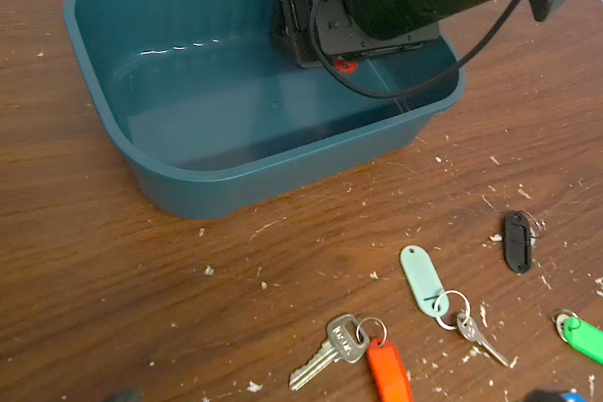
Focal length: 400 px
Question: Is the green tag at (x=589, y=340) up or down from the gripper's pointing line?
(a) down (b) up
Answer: a

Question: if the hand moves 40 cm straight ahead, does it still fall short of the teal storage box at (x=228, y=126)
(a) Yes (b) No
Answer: b

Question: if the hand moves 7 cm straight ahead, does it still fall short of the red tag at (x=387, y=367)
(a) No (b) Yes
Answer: b

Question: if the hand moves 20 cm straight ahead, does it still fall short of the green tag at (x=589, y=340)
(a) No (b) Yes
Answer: a

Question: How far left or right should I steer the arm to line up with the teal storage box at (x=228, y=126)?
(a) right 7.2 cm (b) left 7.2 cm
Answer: b

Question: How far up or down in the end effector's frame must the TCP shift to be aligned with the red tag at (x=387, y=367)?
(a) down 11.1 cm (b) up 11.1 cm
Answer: a

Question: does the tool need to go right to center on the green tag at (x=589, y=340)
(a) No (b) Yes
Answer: b

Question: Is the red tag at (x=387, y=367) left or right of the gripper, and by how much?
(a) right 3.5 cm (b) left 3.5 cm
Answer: a

